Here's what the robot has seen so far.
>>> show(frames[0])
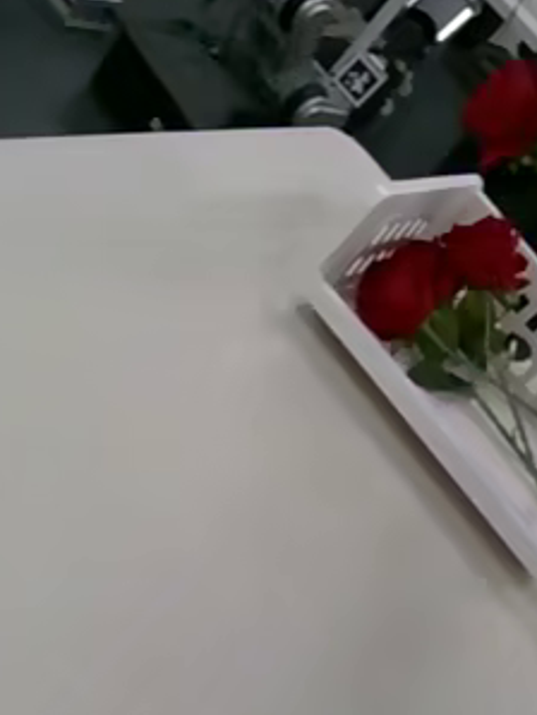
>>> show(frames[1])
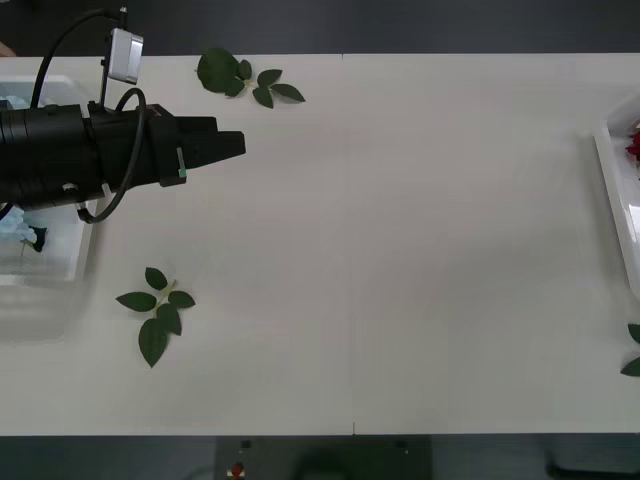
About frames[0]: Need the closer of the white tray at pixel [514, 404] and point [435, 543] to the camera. point [435, 543]
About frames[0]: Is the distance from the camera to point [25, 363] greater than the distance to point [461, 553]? Nope.
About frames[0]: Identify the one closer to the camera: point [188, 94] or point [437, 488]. point [437, 488]
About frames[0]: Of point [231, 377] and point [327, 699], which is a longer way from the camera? point [231, 377]
